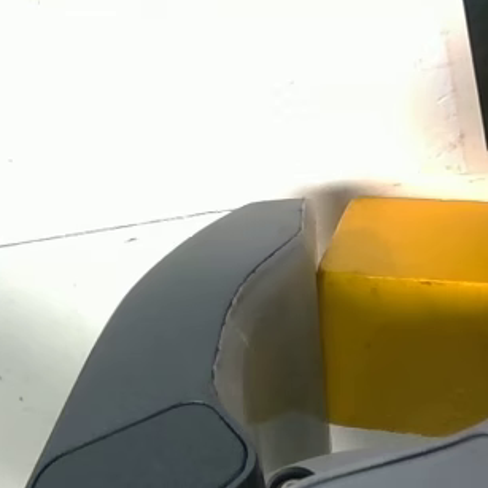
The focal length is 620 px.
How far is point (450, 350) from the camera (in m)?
0.120
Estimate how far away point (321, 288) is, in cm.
12.2
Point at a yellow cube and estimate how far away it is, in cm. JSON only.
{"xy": [420, 274], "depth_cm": 11.8}
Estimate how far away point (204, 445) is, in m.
0.072
